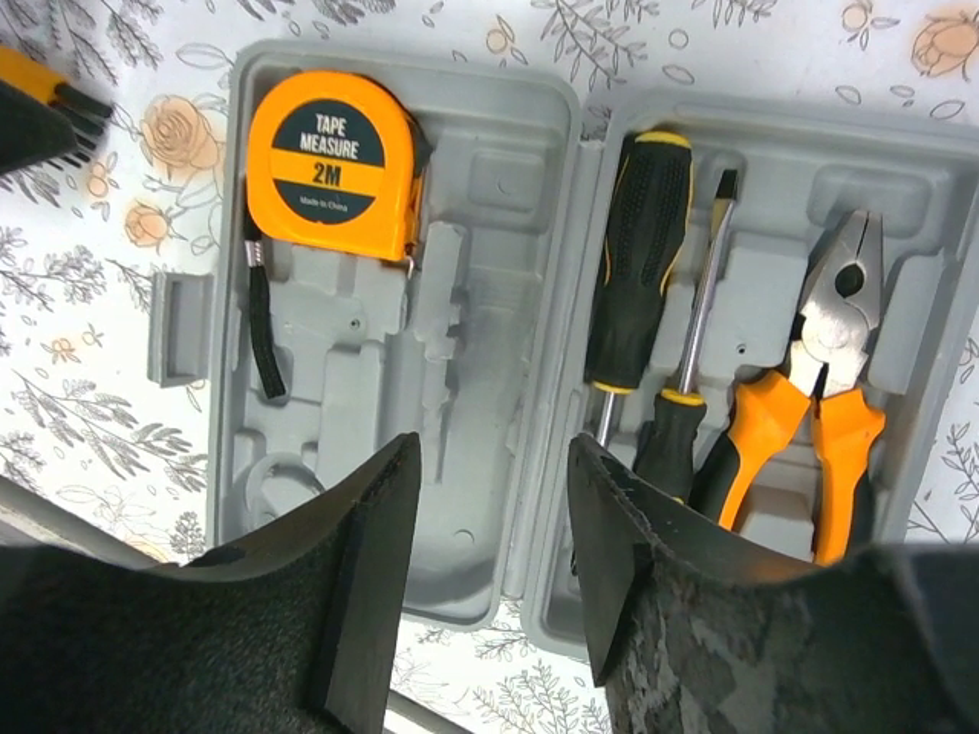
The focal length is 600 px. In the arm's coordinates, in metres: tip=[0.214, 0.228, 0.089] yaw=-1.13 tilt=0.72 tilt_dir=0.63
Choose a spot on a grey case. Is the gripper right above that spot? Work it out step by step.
Grey case: at (461, 352)
Where the gripper would land: (522, 397)
Error right in the image ≈ -0.024 m
Error up in the image ≈ 0.014 m
Image right, in the arm's axes = (cos(yaw), sin(yaw)) = (cos(-1.13), sin(-1.13)) = (0.427, -0.904)
Image up, in the arm's axes = (-sin(yaw), cos(yaw)) = (0.904, 0.427)
Move = error right × image right + error up × image up = -0.024 × (0.427, -0.904) + 0.014 × (0.904, 0.427) = (0.002, 0.028) m
Target = tip + move = (0.214, 0.228) + (0.002, 0.028) = (0.216, 0.256) m
Distance to move = √(0.002² + 0.028²) = 0.028 m
Lined up (within 0.02 m)? 0.028 ≥ 0.02, so no
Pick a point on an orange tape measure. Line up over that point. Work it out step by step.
Orange tape measure: at (338, 153)
Where the gripper would land: (522, 397)
Error right in the image ≈ -0.062 m
Error up in the image ≈ 0.082 m
Image right, in the arm's axes = (cos(yaw), sin(yaw)) = (cos(-1.13), sin(-1.13)) = (0.427, -0.904)
Image up, in the arm's axes = (-sin(yaw), cos(yaw)) = (0.904, 0.427)
Move = error right × image right + error up × image up = -0.062 × (0.427, -0.904) + 0.082 × (0.904, 0.427) = (0.048, 0.091) m
Target = tip + move = (0.214, 0.228) + (0.048, 0.091) = (0.262, 0.319) m
Distance to move = √(0.048² + 0.091²) = 0.103 m
Lined up to begin with (within 0.02 m)? 0.103 ≥ 0.02, so no
